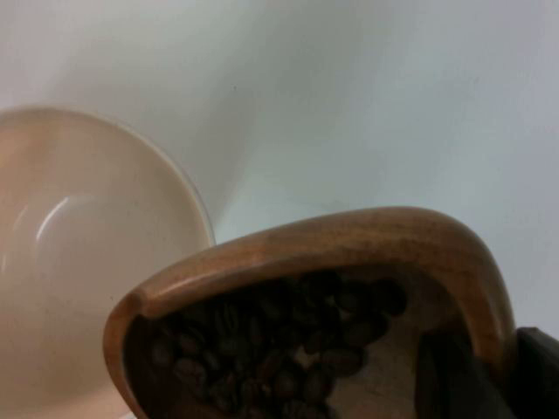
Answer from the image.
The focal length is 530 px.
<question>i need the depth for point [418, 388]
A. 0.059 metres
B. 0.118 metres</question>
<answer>B</answer>
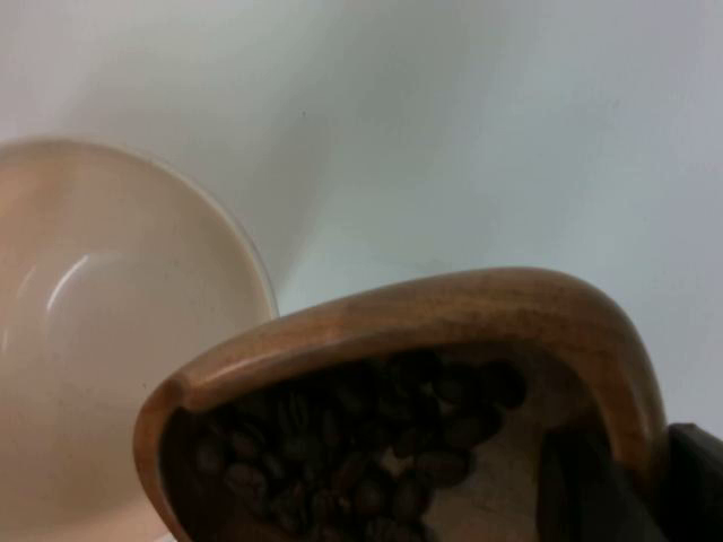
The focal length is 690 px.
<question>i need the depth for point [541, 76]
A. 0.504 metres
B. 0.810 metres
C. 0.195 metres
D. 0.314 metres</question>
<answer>D</answer>
